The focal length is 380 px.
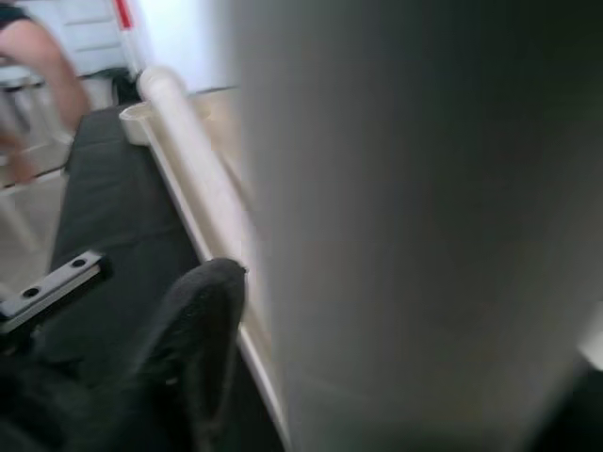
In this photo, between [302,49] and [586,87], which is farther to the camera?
[302,49]

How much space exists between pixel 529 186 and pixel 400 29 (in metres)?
0.043

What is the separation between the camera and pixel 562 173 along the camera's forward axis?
73 millimetres

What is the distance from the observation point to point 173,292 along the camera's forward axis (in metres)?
0.083

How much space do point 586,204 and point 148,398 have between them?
0.308ft

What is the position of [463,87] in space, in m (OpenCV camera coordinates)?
(0.028, -0.023, 0.066)

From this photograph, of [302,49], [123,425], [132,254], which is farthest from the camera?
[132,254]

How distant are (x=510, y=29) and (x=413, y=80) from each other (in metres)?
0.023

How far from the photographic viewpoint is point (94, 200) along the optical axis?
430 mm

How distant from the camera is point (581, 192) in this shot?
78mm

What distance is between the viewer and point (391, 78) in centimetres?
10.1

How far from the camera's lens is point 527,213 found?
82 mm

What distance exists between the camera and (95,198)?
43.4 cm

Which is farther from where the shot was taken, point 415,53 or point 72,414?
point 72,414

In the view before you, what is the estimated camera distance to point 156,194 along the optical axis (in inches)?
16.78

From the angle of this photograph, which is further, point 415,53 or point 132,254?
point 132,254

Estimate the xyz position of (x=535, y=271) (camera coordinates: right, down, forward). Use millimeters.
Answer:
(74, 17, 119)

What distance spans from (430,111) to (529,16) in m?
0.023

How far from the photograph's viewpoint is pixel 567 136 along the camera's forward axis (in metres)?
0.066

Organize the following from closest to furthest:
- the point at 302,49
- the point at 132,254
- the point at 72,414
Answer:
1. the point at 302,49
2. the point at 72,414
3. the point at 132,254

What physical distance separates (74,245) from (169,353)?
1.148ft

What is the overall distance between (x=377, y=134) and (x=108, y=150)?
515mm

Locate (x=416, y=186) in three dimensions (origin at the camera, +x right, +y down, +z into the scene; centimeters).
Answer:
(3.2, -0.9, 10.7)
